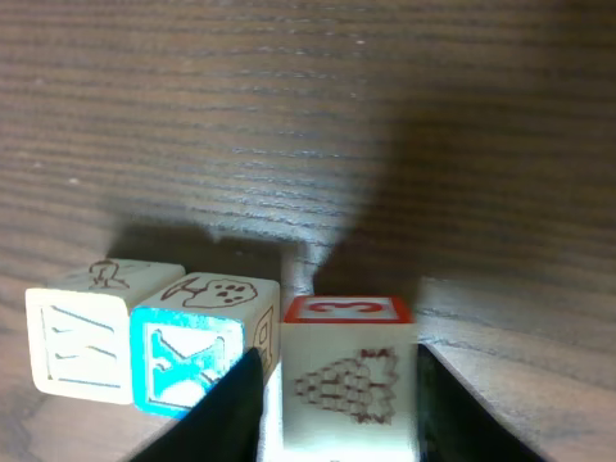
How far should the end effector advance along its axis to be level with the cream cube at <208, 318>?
About 1.0 cm.
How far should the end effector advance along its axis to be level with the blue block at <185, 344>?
About 0.9 cm.
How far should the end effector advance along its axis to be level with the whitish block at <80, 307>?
About 1.6 cm.
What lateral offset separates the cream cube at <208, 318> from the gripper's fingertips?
2.9 cm to the left.
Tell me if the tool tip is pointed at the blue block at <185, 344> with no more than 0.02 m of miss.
No.
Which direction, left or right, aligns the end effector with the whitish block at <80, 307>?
Left.
